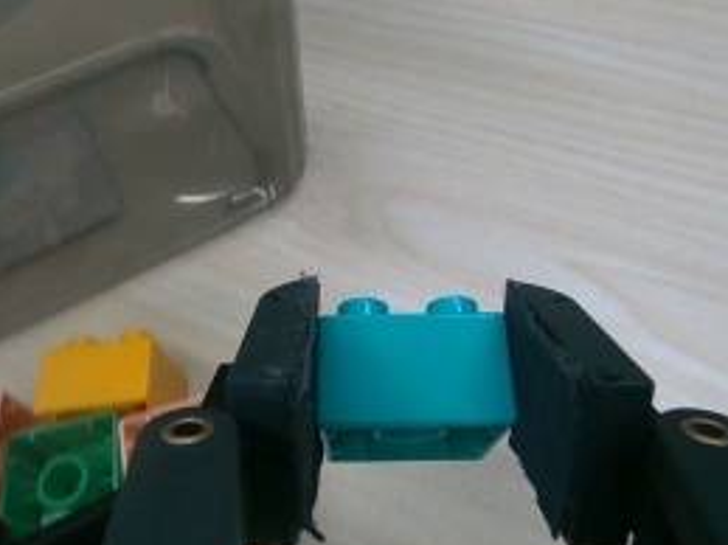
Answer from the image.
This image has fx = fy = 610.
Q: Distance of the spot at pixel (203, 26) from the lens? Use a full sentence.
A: The image puts the spot at pixel (203, 26) at a depth of 12 inches.
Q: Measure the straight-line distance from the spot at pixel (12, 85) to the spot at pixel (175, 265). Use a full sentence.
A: From the spot at pixel (12, 85) to the spot at pixel (175, 265) it is 5 inches.
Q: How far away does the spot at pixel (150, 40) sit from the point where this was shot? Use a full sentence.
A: The distance between the lens and the spot at pixel (150, 40) is 11 inches.
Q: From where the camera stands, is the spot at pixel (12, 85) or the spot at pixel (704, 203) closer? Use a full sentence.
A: Comparing the spot at pixel (12, 85) and the spot at pixel (704, 203), the smaller distance from the camera belongs to the spot at pixel (704, 203).
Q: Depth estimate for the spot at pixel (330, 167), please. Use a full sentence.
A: The camera sees the spot at pixel (330, 167) at a depth of 9 inches.
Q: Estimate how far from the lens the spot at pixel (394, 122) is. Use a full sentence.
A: The spot at pixel (394, 122) appears at a camera distance of 10 inches.
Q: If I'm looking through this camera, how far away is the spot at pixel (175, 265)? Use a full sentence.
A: The camera sees the spot at pixel (175, 265) at a depth of 9 inches.
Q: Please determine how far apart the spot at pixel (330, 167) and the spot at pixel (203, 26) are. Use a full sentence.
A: Measured point to point, the spot at pixel (330, 167) and the spot at pixel (203, 26) are 4 inches apart.
